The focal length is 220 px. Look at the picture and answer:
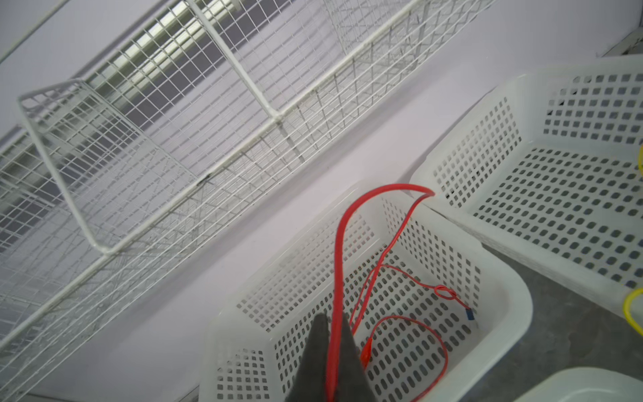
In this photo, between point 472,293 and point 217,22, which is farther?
point 472,293

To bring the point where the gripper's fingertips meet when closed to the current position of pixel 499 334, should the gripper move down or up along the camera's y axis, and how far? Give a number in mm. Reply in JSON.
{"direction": "down", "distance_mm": 43}

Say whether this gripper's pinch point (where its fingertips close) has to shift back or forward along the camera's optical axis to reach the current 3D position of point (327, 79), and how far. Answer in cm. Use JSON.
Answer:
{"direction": "forward", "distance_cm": 2.5}

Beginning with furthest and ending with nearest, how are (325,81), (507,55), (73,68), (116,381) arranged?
1. (116,381)
2. (507,55)
3. (73,68)
4. (325,81)

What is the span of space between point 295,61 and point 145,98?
15.8cm

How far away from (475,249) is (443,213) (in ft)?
0.171

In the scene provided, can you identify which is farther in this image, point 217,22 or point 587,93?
point 587,93

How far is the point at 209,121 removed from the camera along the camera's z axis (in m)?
0.261

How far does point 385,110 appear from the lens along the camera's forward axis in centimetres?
33.8

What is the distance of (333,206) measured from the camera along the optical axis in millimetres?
372

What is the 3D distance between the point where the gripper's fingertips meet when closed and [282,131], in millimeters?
99

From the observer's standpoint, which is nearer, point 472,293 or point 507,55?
point 472,293

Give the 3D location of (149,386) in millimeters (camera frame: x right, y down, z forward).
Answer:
(-326, 325, 416)

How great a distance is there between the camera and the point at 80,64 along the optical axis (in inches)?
7.86

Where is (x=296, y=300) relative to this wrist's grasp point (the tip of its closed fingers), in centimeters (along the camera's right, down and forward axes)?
(-4.9, 11.6, 30.1)

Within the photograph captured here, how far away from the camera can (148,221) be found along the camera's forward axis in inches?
4.76

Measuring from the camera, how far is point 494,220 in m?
0.317

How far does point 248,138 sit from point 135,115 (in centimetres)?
19.0

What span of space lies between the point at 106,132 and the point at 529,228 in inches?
19.26

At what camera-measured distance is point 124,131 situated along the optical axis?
9.01 inches

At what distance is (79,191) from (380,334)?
39.0cm

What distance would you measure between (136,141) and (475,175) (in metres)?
0.442

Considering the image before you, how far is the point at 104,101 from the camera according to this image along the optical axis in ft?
0.672

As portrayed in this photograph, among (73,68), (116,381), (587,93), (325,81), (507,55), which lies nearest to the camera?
(325,81)

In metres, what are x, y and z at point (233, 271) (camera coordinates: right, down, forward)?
(-0.152, 0.114, 0.372)

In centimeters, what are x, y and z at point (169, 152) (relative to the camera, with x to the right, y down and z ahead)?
(-17.7, -4.8, 25.6)

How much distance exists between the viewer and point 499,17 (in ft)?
1.088
